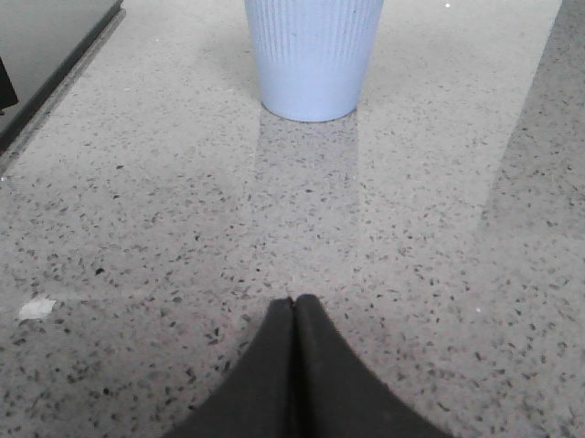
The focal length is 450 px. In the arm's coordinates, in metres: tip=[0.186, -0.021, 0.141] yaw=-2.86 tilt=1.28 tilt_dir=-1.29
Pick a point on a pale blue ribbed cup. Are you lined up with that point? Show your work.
Pale blue ribbed cup: at (312, 45)
Going straight down, the gripper lands at: (299, 376)
Offset right in the image ~ 0.010 m
Offset up in the image ~ 0.143 m
Image right, in the arm's axes = (cos(yaw), sin(yaw)) = (cos(-2.86), sin(-2.86)) = (-0.961, -0.278)
Image up, in the arm's axes = (-sin(yaw), cos(yaw)) = (0.278, -0.961)
Move = offset right * image right + offset up * image up = 0.010 * (-0.961, -0.278) + 0.143 * (0.278, -0.961) = (0.030, -0.140) m
Goal = tip + move = (0.186, -0.021) + (0.030, -0.140) = (0.216, -0.161) m
Distance to move = sqrt(0.030**2 + (-0.140)**2) = 0.143 m
Lined up (within 0.02 m)? 0.143 >= 0.02, so no
